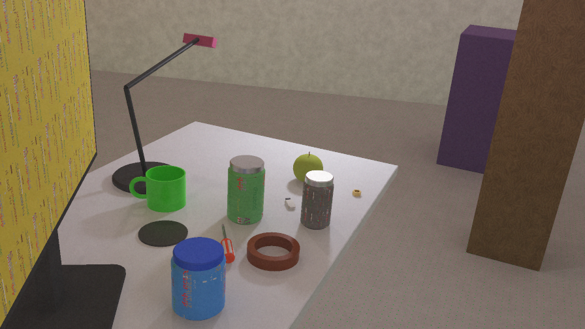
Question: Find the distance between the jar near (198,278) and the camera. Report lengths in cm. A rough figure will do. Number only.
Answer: 84

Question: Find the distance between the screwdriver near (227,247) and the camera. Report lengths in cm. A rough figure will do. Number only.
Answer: 104

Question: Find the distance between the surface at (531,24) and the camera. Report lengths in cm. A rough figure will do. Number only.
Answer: 191

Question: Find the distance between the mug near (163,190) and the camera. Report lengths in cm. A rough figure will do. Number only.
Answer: 118

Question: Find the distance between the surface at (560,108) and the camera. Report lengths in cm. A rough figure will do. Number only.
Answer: 196

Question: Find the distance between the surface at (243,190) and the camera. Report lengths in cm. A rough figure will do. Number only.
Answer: 113

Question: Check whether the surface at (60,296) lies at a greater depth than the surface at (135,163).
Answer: no

